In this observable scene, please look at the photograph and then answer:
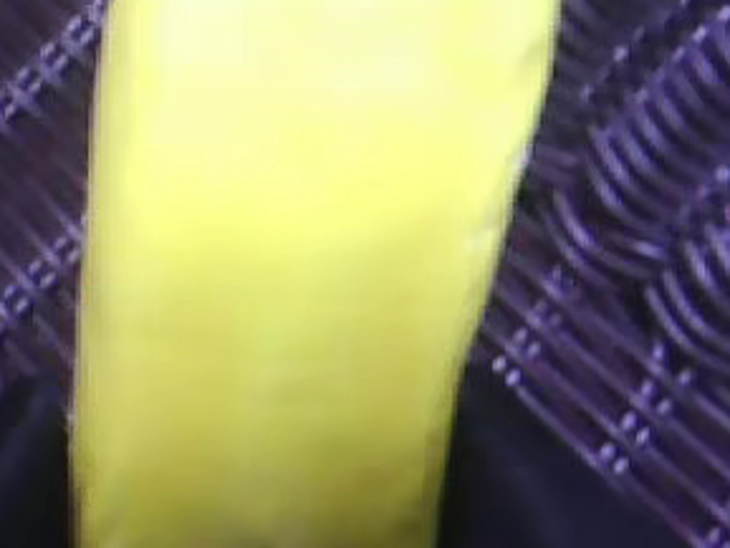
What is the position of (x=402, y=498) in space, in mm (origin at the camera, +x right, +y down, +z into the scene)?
(3, 18, 103)

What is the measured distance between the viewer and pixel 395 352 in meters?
0.097

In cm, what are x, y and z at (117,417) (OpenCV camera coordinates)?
(-1.9, 1.1, 9.6)

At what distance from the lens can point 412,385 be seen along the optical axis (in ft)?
0.325

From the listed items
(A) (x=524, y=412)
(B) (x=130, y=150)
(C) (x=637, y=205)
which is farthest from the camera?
(C) (x=637, y=205)

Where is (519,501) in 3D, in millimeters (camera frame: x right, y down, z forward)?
(12, 18, 101)

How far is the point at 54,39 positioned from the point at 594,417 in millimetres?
102

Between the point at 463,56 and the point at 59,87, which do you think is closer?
the point at 463,56

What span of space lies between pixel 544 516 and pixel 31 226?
116 mm

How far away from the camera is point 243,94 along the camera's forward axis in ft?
0.284

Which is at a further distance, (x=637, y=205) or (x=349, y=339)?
(x=637, y=205)

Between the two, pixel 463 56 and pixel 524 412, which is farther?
pixel 524 412

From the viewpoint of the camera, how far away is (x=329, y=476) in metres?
0.100

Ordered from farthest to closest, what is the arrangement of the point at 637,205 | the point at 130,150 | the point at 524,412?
1. the point at 637,205
2. the point at 524,412
3. the point at 130,150

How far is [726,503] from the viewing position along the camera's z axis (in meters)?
0.193

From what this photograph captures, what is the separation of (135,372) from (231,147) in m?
0.020

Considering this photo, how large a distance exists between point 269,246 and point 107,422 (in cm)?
2.0

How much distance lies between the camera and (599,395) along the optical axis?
7.60 inches

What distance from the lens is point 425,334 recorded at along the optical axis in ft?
0.320

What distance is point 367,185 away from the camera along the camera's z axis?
0.297 ft

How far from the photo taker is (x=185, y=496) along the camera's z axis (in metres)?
0.099

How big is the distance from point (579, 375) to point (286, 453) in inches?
4.03
